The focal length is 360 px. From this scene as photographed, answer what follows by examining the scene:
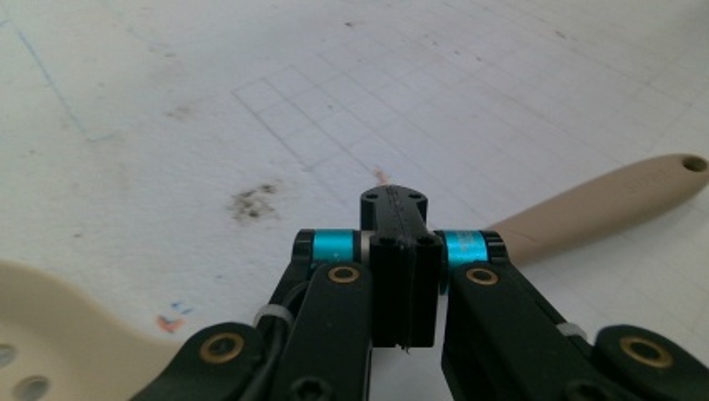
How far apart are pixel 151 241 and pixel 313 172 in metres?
0.07

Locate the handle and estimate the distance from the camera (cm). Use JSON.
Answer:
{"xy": [602, 201], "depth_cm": 14.1}

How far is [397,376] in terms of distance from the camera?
0.11m

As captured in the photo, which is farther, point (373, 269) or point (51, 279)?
point (51, 279)

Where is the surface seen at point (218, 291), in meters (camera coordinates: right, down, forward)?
(-0.049, 0.033, 0.129)

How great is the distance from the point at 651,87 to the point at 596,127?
0.207ft

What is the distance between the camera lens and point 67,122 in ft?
0.58

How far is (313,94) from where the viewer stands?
0.654ft

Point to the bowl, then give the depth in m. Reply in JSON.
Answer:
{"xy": [57, 333], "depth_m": 0.118}

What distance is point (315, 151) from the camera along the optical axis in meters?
0.17

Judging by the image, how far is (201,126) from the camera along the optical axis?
0.18 metres

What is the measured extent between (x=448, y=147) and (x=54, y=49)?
0.782 ft

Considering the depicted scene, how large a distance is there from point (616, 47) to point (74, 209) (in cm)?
32.6

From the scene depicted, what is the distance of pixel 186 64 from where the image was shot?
0.696 feet

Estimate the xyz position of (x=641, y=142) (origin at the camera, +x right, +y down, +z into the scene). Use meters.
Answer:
(0.148, -0.030, 0.186)

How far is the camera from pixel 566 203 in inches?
5.56

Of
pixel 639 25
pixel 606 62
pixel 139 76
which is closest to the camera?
pixel 139 76

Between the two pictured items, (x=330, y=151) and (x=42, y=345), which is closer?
(x=42, y=345)

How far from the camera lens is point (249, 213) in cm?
15.0
